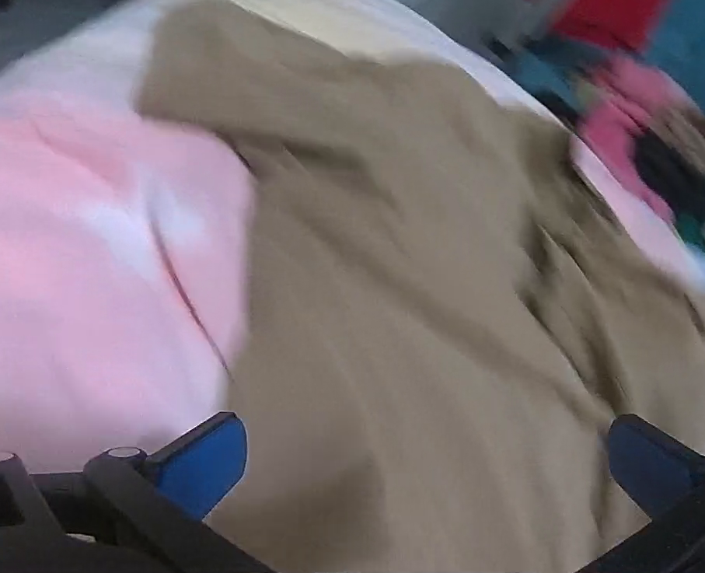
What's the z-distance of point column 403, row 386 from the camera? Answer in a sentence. I'd estimate 27.2 cm.
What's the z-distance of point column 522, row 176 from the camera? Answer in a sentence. I'd estimate 43.4 cm.
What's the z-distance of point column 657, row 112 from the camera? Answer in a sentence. I'd estimate 120.1 cm.
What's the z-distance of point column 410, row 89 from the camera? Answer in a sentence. I'd estimate 39.4 cm.
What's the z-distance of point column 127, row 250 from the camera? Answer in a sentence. I'd estimate 23.6 cm.
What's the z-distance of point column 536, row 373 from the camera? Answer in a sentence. I'd estimate 31.8 cm.
